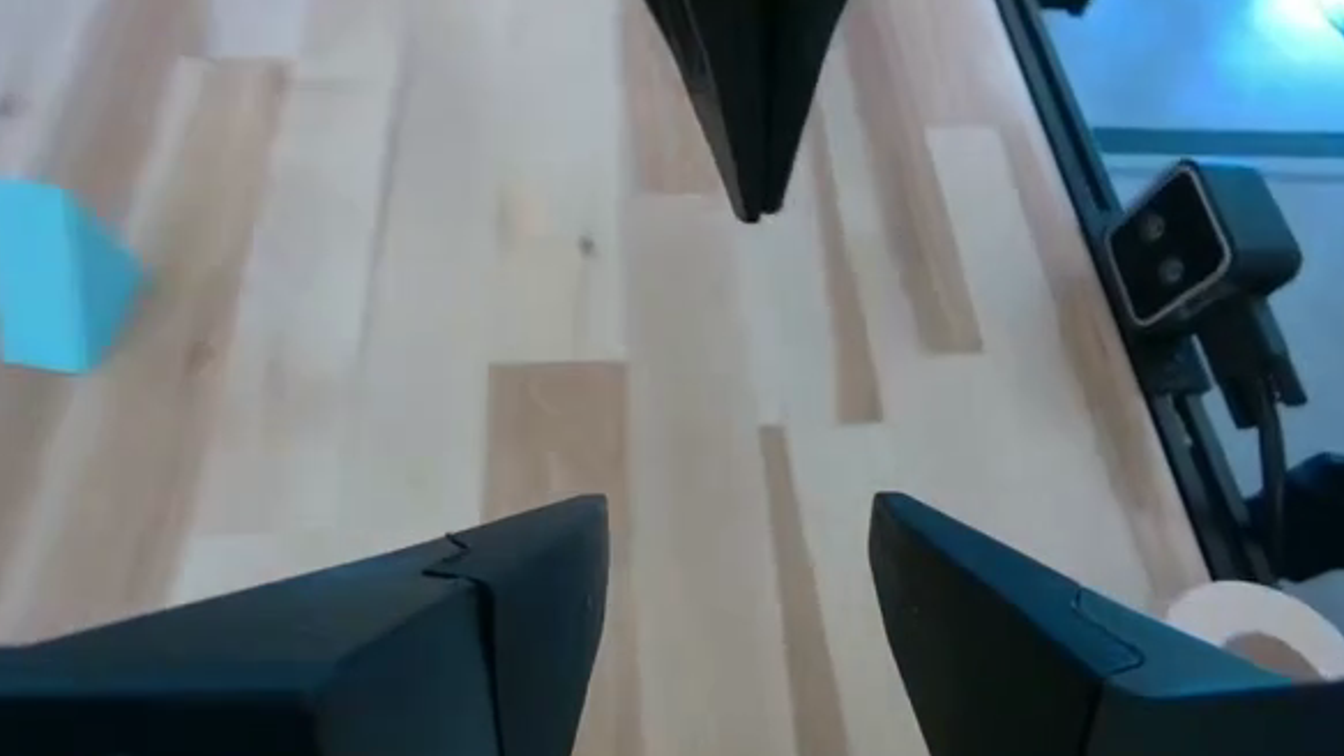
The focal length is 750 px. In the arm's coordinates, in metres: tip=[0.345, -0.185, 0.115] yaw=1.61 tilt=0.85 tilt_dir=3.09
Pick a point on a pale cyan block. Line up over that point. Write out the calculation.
Pale cyan block: at (61, 268)
Where the gripper would land: (666, 664)
Gap right in the picture ≈ -0.191 m
Gap up in the picture ≈ 0.110 m
Picture right, in the arm's axes = (cos(yaw), sin(yaw)) = (cos(1.61), sin(1.61)) = (-0.039, 0.999)
Picture up, in the arm's axes = (-sin(yaw), cos(yaw)) = (-0.999, -0.039)
Move = gap right × picture right + gap up × picture up = -0.191 × (-0.039, 0.999) + 0.110 × (-0.999, -0.039) = (-0.102, -0.195) m
Goal = tip + move = (0.345, -0.185) + (-0.102, -0.195) = (0.243, -0.380) m
Distance to move = √((-0.102)² + (-0.195)²) = 0.220 m
Lined up before the move (within 0.02 m)? 0.220 ≥ 0.02, so no
